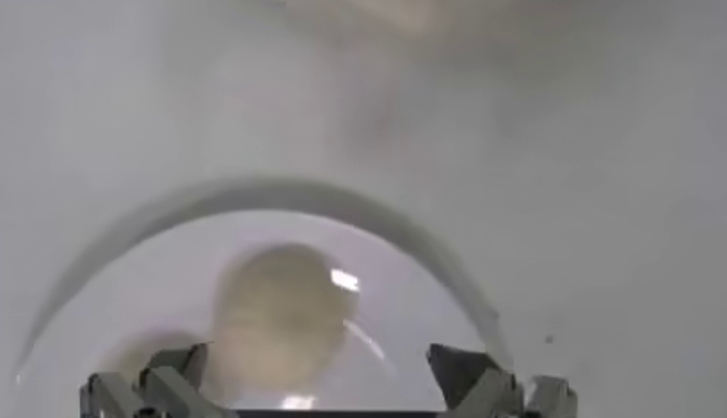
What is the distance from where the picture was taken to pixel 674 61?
1.406 feet

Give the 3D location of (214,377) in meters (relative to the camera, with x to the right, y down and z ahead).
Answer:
(-0.088, 0.099, 0.332)

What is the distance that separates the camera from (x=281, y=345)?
0.343m

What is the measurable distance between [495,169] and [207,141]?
187 mm

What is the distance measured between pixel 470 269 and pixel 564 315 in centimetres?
7.1

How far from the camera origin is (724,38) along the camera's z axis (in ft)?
1.438

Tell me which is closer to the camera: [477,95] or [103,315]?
[103,315]

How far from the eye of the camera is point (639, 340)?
1.333ft

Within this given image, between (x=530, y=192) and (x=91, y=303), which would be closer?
(x=91, y=303)

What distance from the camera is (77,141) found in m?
0.333

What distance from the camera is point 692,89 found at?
43.0 centimetres

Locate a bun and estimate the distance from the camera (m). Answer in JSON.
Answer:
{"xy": [278, 321], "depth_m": 0.342}

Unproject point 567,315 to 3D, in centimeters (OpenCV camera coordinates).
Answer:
(13.1, 7.0, 39.7)

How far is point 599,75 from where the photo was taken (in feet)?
1.362

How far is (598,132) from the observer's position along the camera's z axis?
1.350ft

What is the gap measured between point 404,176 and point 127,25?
198 millimetres

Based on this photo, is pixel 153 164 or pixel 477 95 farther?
pixel 477 95

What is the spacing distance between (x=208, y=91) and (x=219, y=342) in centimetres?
15.3
